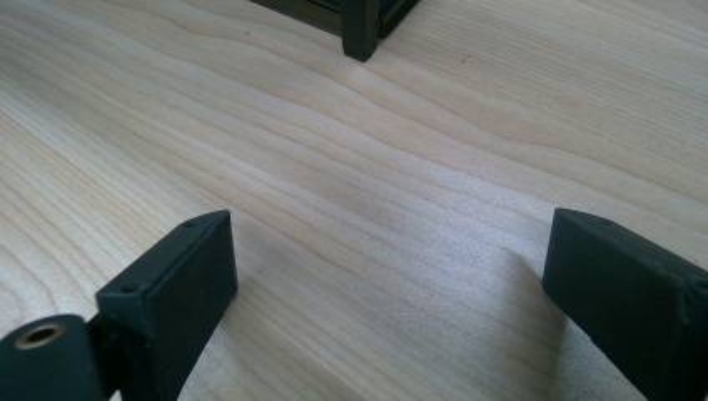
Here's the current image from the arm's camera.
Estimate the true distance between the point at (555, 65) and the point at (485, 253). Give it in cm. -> 8.6 centimeters
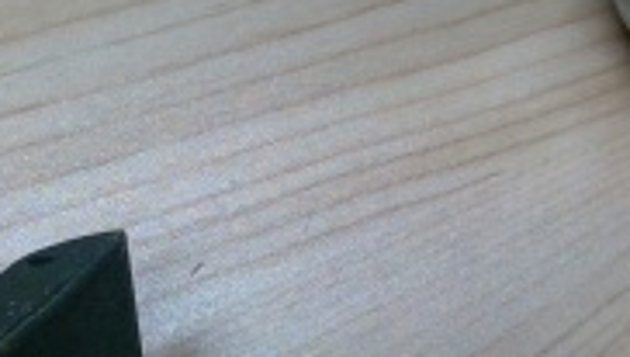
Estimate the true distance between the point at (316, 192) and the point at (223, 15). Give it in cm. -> 3.9 centimeters
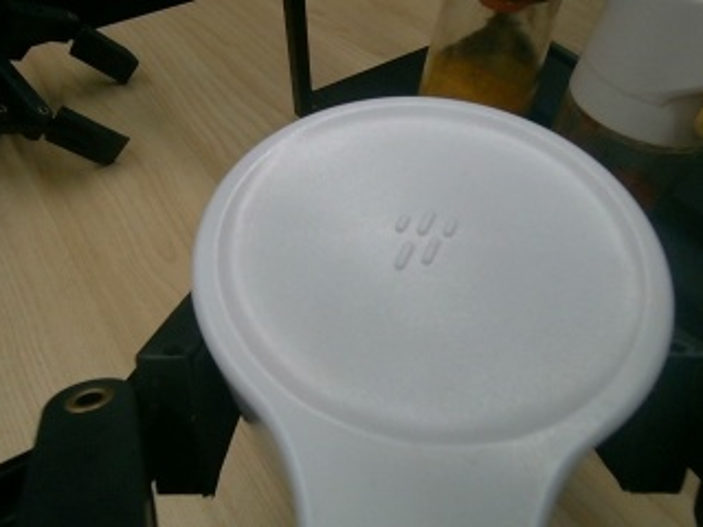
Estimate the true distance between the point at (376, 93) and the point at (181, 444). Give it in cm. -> 29.5 centimeters
